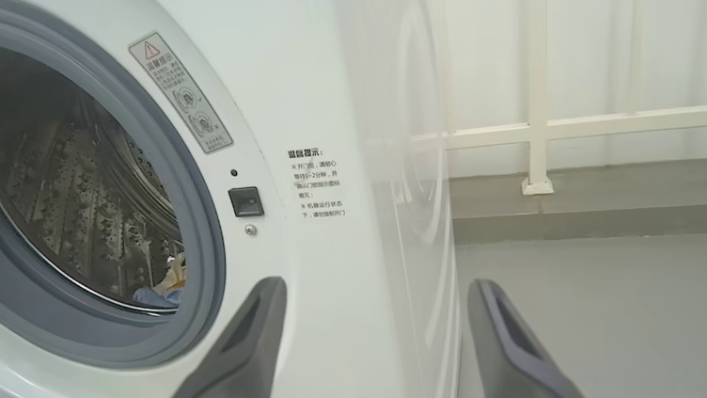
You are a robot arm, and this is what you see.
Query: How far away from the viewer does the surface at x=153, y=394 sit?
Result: 44.3cm.
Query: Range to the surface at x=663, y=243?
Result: 90.1cm.
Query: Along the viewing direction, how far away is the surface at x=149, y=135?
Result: 31.1cm.
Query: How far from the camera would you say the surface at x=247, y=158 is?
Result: 30.4cm.
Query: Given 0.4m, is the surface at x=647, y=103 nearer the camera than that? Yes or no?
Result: No.
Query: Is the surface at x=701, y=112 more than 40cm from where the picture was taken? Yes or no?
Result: Yes.
